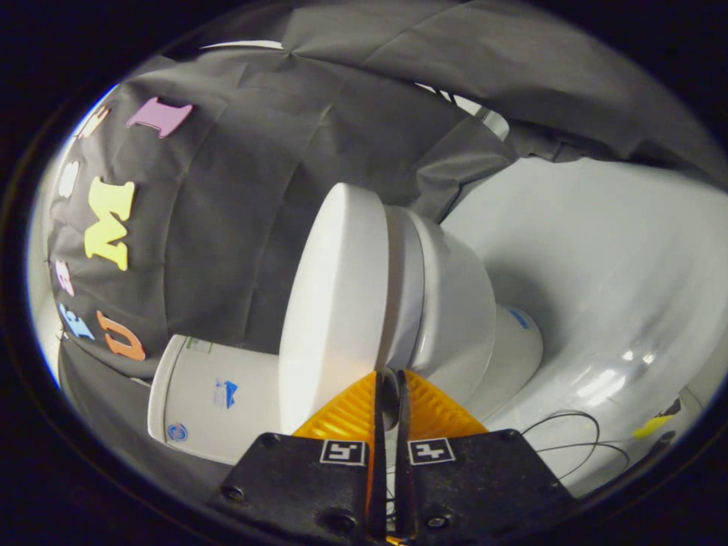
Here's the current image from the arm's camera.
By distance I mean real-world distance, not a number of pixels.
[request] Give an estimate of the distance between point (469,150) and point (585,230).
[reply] It comes to 50.4 cm.
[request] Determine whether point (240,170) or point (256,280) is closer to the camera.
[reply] That would be point (240,170).
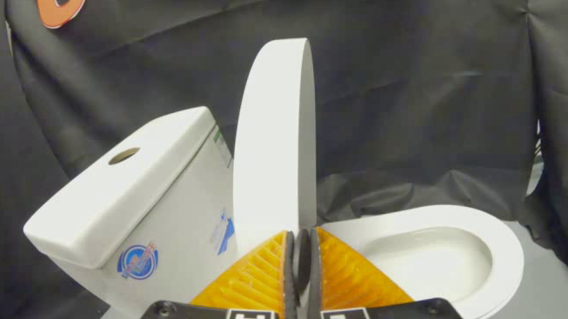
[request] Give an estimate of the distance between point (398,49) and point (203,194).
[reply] It comes to 74.2 cm.
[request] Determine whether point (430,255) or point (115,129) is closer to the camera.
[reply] That would be point (430,255).
